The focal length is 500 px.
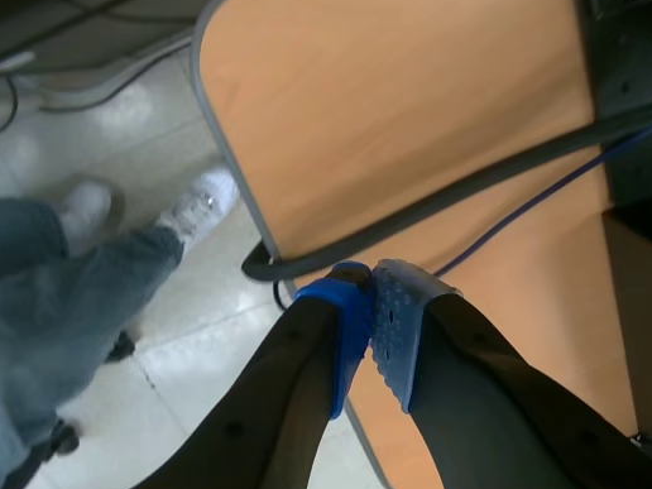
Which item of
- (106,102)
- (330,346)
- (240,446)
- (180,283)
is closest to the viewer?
(240,446)

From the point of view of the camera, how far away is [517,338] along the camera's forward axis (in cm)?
39.3

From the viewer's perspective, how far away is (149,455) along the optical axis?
1.346 meters

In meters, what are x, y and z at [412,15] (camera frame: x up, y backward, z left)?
(0.143, -0.314, -0.054)

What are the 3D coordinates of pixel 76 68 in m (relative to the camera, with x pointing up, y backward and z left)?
(0.316, -0.899, 0.449)

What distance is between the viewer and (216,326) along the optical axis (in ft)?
3.950

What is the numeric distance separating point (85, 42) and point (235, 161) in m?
0.481

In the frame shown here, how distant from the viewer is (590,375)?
1.333ft

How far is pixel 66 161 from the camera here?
1069 mm

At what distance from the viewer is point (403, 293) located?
0.367ft

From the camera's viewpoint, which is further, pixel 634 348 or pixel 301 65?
pixel 634 348

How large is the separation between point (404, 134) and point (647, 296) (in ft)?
0.635

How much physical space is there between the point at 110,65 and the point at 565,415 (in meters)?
1.111

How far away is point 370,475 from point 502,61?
128.8 centimetres

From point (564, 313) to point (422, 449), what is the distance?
0.168m

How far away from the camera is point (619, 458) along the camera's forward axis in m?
0.062

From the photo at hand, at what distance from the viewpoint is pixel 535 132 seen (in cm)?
33.7

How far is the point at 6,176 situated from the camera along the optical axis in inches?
42.42

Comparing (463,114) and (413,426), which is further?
(413,426)

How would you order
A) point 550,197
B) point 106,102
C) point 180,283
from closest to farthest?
point 550,197, point 106,102, point 180,283

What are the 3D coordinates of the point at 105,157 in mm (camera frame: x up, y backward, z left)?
(187, -1068, 472)

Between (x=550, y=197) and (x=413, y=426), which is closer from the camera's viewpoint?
(x=550, y=197)

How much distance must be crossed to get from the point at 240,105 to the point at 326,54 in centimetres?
6.4
